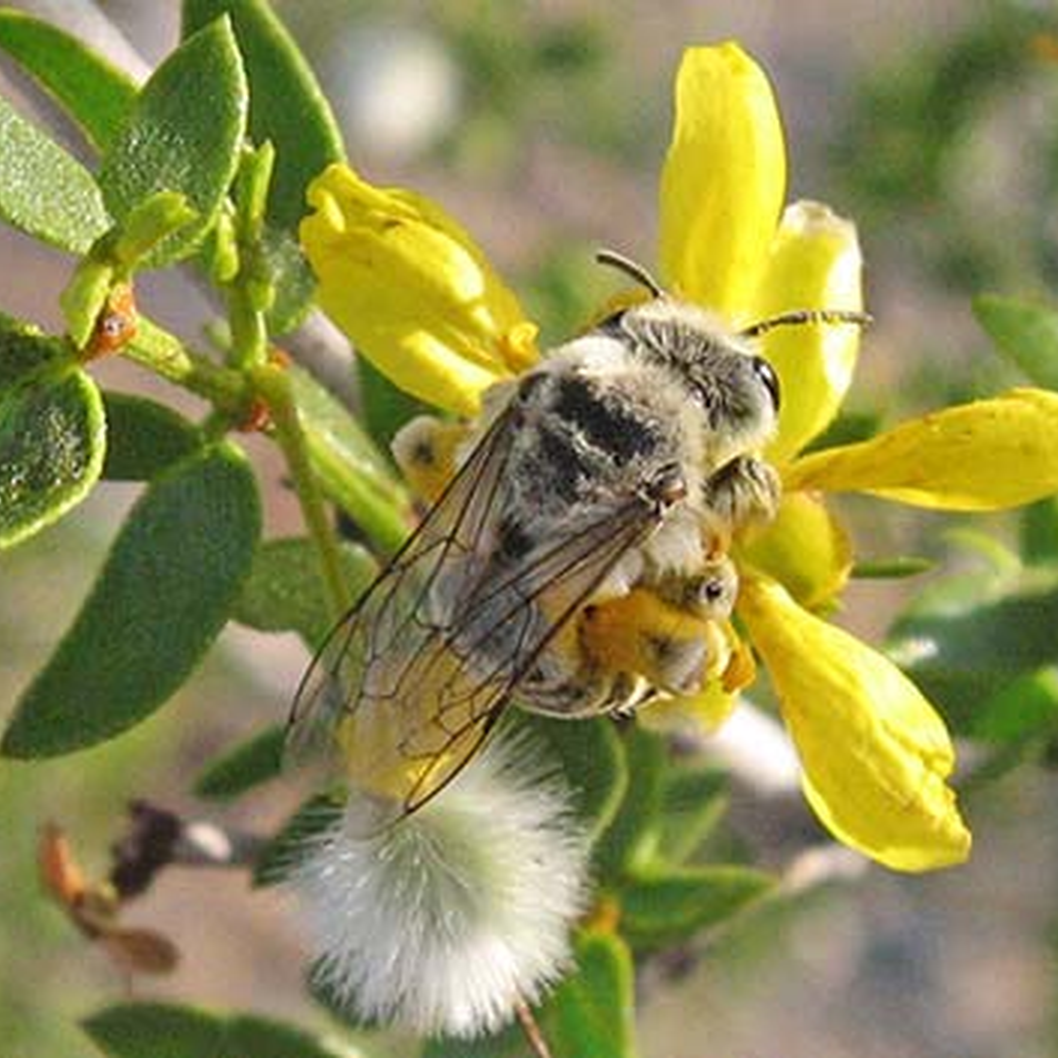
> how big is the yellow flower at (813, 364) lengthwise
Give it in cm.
2.4 cm
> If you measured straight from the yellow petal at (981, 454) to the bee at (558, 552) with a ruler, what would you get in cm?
1.2 cm
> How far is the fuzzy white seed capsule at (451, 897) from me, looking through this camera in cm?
8.6 cm
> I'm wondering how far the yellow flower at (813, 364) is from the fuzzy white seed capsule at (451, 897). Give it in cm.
1.8 cm
